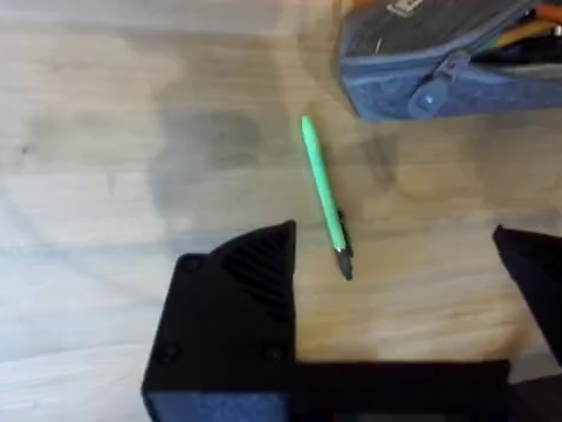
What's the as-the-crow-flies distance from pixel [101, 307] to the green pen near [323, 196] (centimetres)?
Taking depth into account, pixel [101, 307] and the green pen near [323, 196] are 19.1 centimetres apart.
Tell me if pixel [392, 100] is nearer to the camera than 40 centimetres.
Yes
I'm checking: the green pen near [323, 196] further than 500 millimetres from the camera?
No
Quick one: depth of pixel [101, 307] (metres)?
In camera coordinates, pixel [101, 307] has a depth of 0.331 metres.
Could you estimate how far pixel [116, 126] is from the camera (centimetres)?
Pixel [116, 126] has a depth from the camera of 29.4 centimetres.
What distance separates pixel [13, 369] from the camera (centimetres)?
The depth of pixel [13, 369] is 32.9 centimetres.
